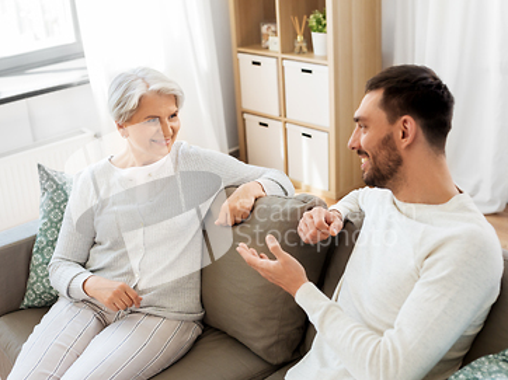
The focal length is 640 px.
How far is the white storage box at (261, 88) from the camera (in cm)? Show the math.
Opposite edges: (257, 55), (260, 112)
Physical span ≈ 33.0 cm
Apparent span = √((260 - 257)² + (112 - 55)²) = 57 px
Depth = focal length × physical span / apparent span = 640 × 33.0 / 57 = 370.5 cm
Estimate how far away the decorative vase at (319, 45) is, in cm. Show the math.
Opposite edges: (318, 32), (318, 56)
Physical span ≈ 12.6 cm
Apparent span = 56 - 32 = 24 px
Depth = focal length × physical span / apparent span = 640 × 12.6 / 24 = 336.0 cm
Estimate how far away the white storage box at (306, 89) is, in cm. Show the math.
Opposite edges: (305, 62), (307, 122)
Physical span ≈ 32.6 cm
Apparent span = √((307 - 305)² + (122 - 62)²) = 60 px
Depth = focal length × physical span / apparent span = 640 × 32.6 / 60 = 347.7 cm
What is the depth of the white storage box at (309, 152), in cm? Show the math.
Opposite edges: (286, 123), (327, 190)
Physical span ≈ 44.2 cm
Apparent span = √((327 - 286)² + (190 - 123)²) = 79 px
Depth = focal length × physical span / apparent span = 640 × 44.2 / 79 = 358.1 cm
